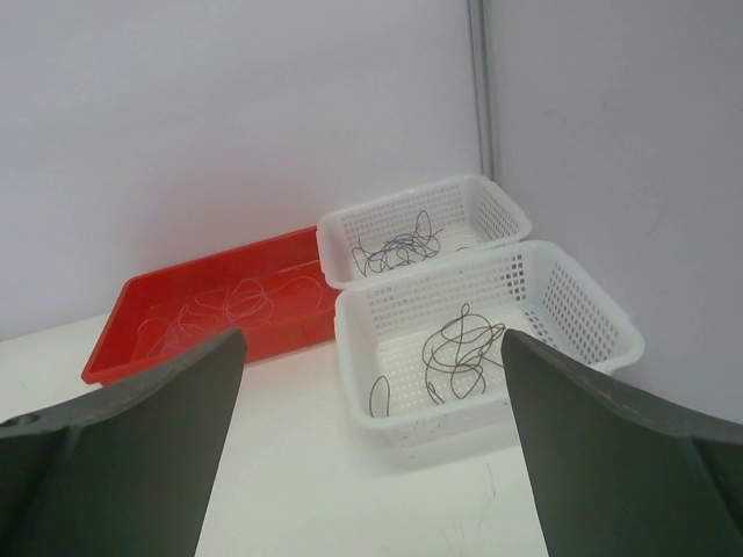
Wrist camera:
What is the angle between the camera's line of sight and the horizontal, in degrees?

About 36 degrees

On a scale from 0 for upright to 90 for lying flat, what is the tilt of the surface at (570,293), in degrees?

About 12 degrees

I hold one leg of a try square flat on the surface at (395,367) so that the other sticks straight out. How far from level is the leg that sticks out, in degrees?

About 89 degrees

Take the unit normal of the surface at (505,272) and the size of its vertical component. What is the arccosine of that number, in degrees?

About 79 degrees

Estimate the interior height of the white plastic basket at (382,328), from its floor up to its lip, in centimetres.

About 10 cm

